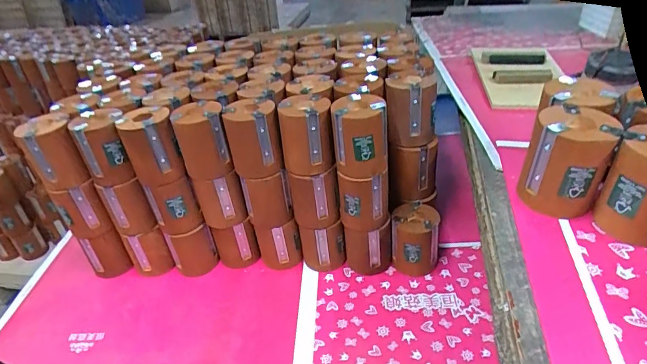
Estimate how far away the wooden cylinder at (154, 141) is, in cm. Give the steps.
Endpoints: (139, 108), (161, 185)
Actual size ≈ 12.6 cm
Size in the image = √((161 - 139)² + (185 - 108)²) = 80 px
Focal length ≈ 430 px
Distance = focal length · actual size / size in the image = 430 · 12.6 / 80 = 67.7 cm
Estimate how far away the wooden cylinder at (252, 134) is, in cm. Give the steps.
Endpoints: (247, 98), (257, 178)
Actual size ≈ 12.5 cm
Size in the image = √((257 - 247)² + (178 - 98)²) = 81 px
Distance = focal length · actual size / size in the image = 430 · 12.5 / 81 = 66.4 cm
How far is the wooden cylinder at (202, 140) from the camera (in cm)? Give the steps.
Endpoints: (194, 102), (208, 179)
Actual size ≈ 12.4 cm
Size in the image = √((208 - 194)² + (179 - 102)²) = 78 px
Distance = focal length · actual size / size in the image = 430 · 12.4 / 78 = 68.4 cm
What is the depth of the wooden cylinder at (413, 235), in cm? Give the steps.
Endpoints: (415, 202), (415, 276)
Actual size ≈ 12.6 cm
Size in the image = 276 - 202 = 74 px
Distance = focal length · actual size / size in the image = 430 · 12.6 / 74 = 73.2 cm
